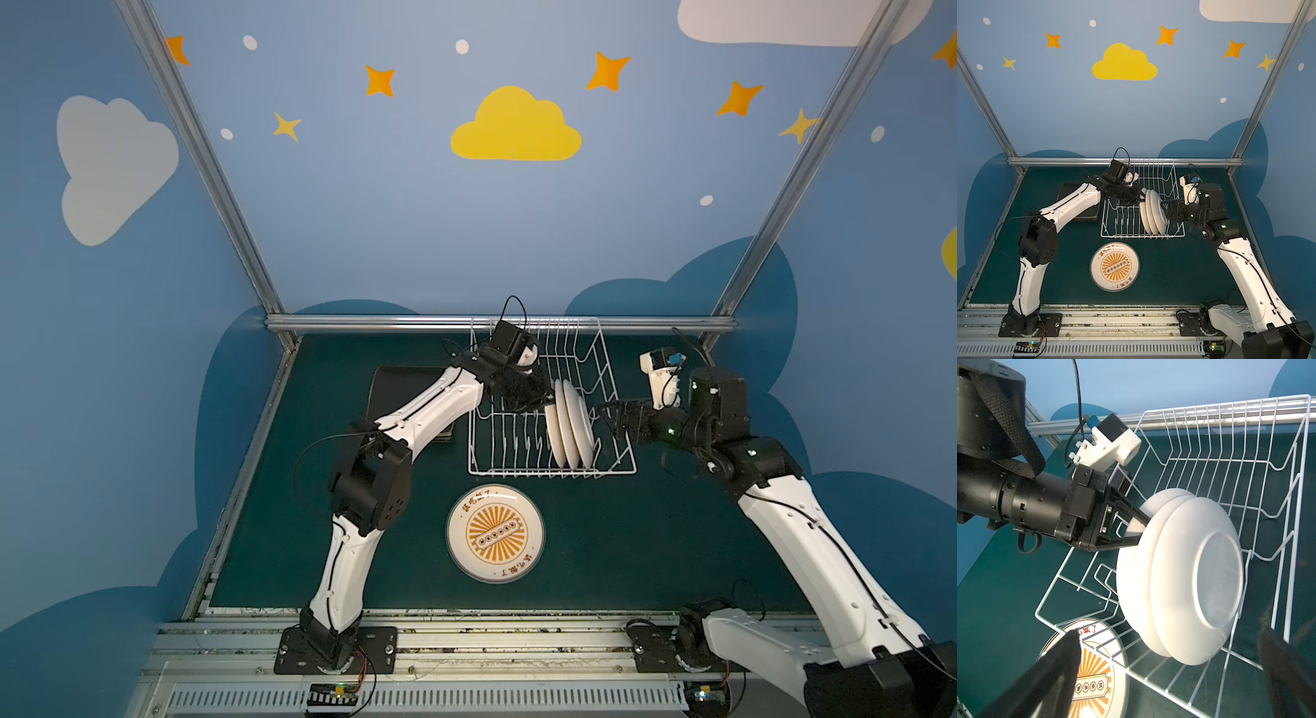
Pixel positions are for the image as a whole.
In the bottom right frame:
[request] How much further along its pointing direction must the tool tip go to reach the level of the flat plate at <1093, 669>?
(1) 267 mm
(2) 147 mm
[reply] 2
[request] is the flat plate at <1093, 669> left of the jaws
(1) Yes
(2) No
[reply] 1
